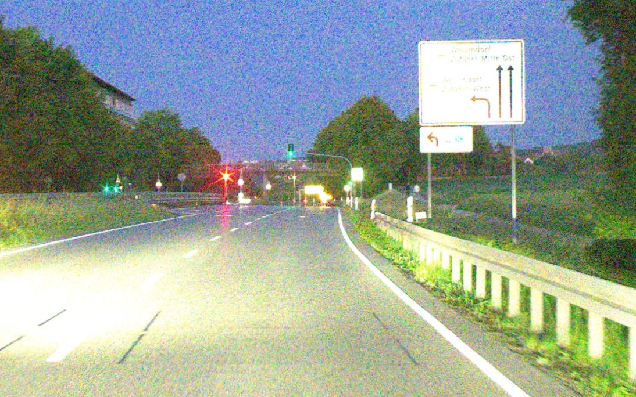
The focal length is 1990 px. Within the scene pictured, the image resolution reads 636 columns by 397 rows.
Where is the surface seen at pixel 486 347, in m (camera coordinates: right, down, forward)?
(1.51, 1.33, 17.90)

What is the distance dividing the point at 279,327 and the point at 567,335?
3.03 m

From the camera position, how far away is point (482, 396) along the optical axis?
14104mm

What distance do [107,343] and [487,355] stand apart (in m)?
3.47

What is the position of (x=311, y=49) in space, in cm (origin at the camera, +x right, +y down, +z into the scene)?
(-14, -360, 4821)

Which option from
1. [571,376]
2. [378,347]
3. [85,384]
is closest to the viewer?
[85,384]

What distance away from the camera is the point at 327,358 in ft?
54.9

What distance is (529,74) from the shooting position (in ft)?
157

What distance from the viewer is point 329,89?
157 ft

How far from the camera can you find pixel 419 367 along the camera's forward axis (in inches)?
638

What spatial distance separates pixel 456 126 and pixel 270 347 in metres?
30.7

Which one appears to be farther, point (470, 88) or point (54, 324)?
point (470, 88)

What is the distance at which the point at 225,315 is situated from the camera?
2174 centimetres

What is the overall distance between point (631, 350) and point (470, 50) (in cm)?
3039

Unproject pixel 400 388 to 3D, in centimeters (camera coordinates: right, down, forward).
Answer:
(60, 137, 1444)

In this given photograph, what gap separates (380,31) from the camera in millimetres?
48114

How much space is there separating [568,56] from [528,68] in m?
1.00

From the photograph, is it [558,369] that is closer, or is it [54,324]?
[558,369]

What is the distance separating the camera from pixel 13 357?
16.6 metres

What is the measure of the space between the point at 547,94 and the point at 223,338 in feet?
98.1

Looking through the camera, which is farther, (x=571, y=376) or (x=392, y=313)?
(x=392, y=313)

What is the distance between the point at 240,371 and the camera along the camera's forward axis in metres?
15.7

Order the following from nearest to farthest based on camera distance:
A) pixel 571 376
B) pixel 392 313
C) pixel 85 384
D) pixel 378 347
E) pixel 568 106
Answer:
pixel 85 384, pixel 571 376, pixel 378 347, pixel 392 313, pixel 568 106
